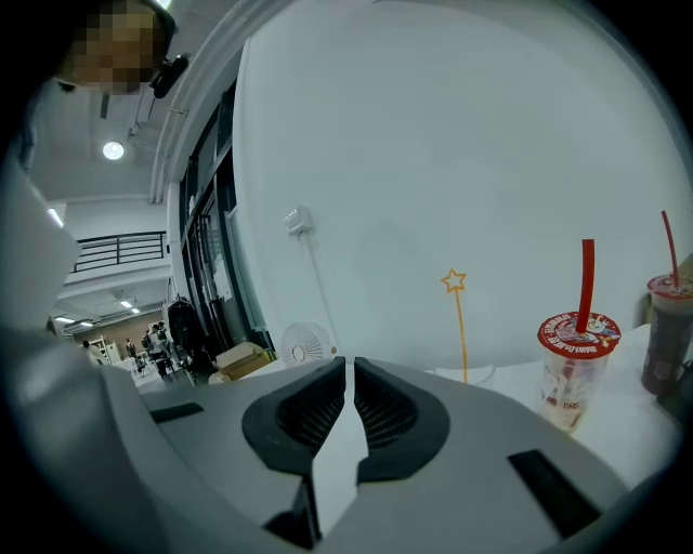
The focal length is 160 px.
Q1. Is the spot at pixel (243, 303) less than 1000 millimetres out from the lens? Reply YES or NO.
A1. NO.

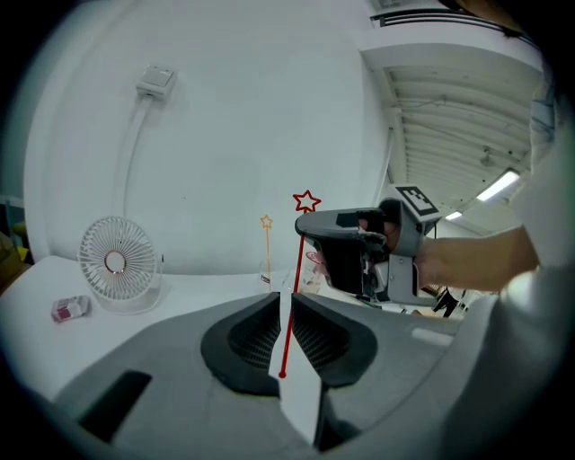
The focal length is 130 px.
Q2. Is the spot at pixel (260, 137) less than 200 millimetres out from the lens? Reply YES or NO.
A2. NO.

